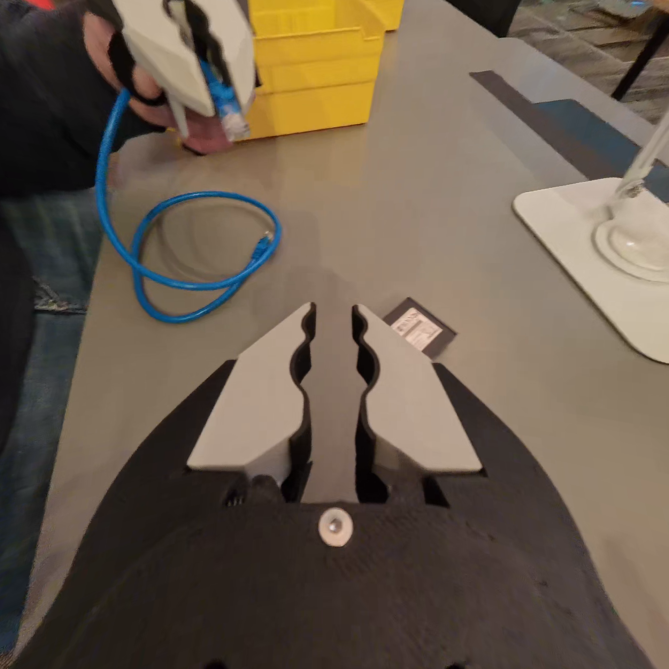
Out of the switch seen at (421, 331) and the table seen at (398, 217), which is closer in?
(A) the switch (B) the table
A
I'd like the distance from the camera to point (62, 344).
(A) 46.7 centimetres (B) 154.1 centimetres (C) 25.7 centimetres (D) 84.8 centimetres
C
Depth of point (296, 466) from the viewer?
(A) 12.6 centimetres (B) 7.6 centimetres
B
